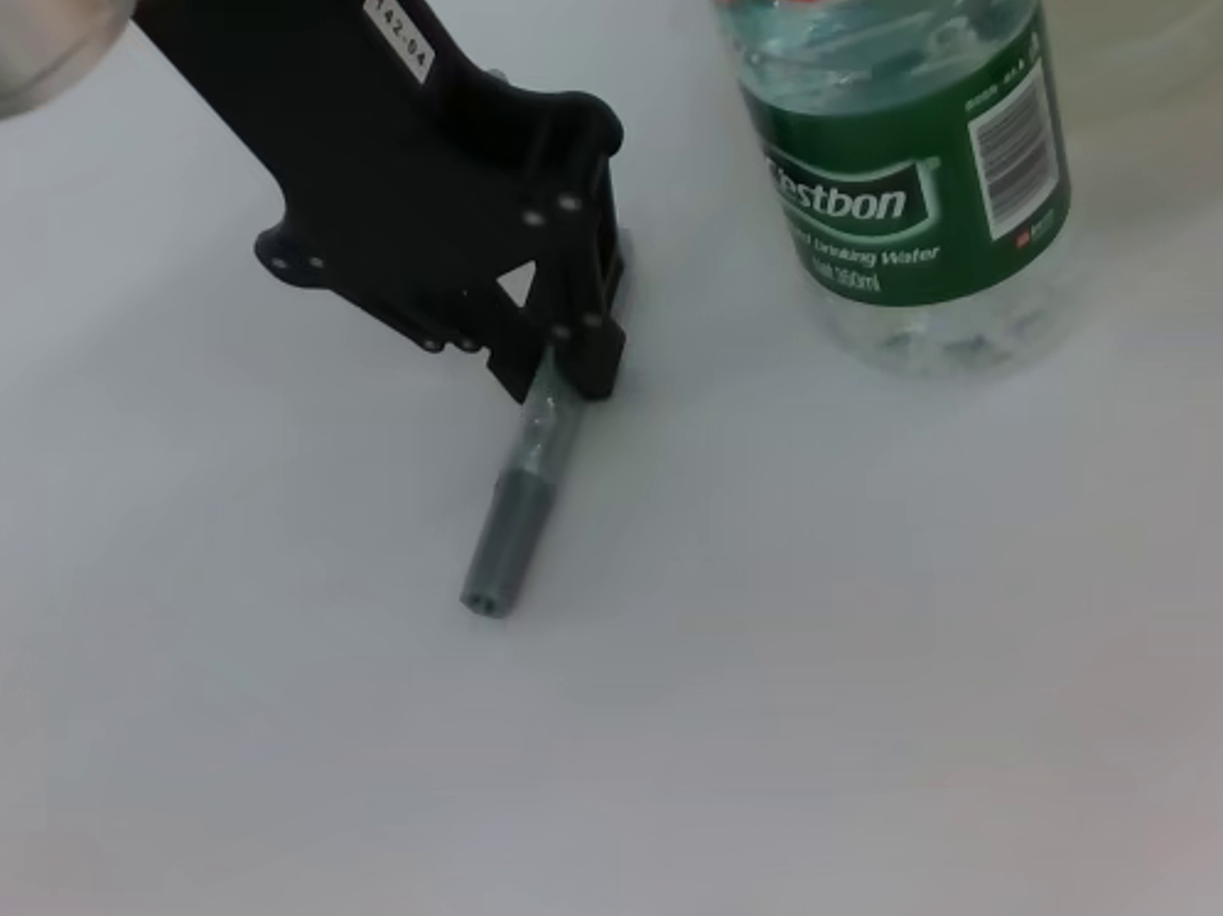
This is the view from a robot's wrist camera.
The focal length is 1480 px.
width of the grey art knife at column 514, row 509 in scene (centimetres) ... 1.3
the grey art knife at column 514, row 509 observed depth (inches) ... 12.8
